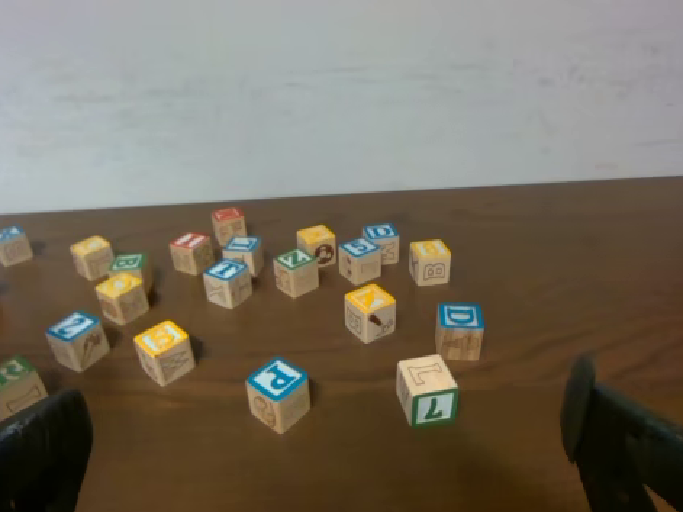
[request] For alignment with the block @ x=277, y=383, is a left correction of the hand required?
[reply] yes
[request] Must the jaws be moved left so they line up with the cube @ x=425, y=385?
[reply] no
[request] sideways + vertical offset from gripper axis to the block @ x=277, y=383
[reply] 3.0 centimeters to the left and 12.3 centimeters down.
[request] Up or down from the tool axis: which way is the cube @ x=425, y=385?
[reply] Down.
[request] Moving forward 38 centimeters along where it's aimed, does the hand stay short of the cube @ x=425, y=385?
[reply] no
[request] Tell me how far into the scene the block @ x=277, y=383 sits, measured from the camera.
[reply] Around 29.5 centimeters.
